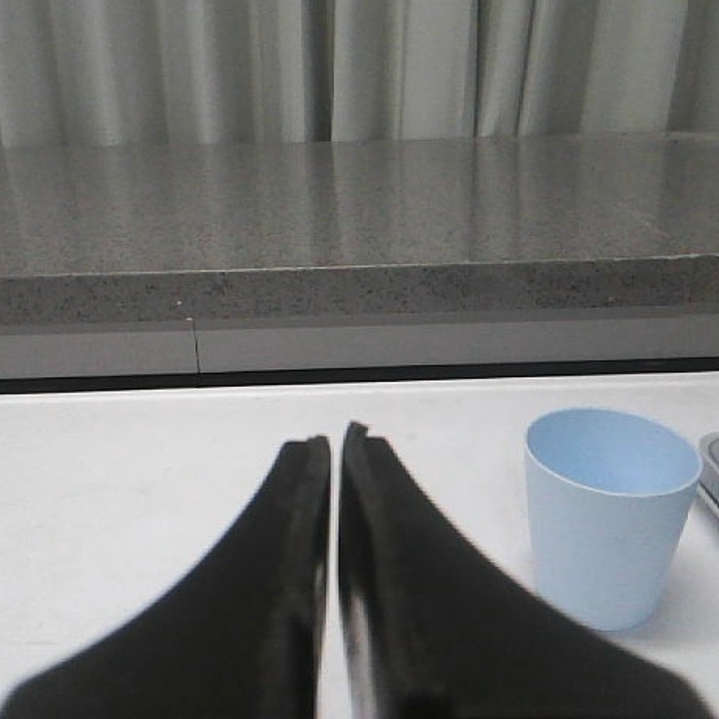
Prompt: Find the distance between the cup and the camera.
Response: 0.320 m

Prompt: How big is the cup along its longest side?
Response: 0.102 m

